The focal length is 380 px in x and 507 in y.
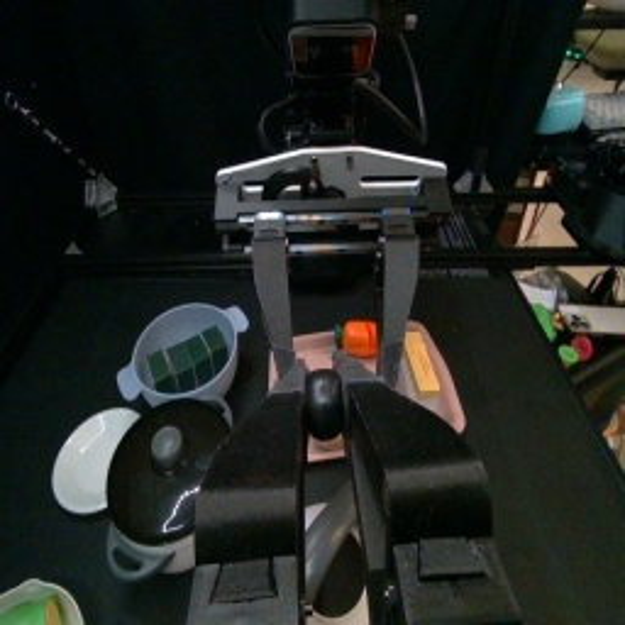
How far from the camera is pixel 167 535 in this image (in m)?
0.300

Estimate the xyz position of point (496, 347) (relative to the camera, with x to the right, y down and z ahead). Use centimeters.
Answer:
(24.9, 3.4, 51.6)

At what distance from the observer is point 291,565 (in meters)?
0.069

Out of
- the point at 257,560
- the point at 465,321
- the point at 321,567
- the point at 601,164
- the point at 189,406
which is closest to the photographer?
the point at 257,560

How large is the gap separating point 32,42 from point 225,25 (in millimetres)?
292

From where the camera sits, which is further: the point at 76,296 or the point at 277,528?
the point at 76,296

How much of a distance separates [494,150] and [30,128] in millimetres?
813

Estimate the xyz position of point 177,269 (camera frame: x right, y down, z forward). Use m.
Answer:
(-0.217, -0.054, 0.611)

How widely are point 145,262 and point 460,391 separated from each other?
1.608ft

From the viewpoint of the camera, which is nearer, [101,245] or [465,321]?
[465,321]

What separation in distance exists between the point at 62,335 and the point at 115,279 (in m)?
0.105

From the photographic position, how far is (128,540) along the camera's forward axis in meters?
0.300

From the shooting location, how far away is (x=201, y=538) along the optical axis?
0.226ft

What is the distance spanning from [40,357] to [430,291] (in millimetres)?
551

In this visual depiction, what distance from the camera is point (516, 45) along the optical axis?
684 mm

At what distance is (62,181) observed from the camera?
0.637 metres

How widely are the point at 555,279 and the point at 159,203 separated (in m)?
0.854

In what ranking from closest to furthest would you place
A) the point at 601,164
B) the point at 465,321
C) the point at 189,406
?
the point at 189,406 → the point at 465,321 → the point at 601,164

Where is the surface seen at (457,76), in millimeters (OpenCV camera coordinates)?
(260, -321, 683)

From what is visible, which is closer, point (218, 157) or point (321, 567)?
point (321, 567)

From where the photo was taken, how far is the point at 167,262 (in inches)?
24.16

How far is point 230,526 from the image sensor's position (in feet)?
0.228

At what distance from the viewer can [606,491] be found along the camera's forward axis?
39.5cm
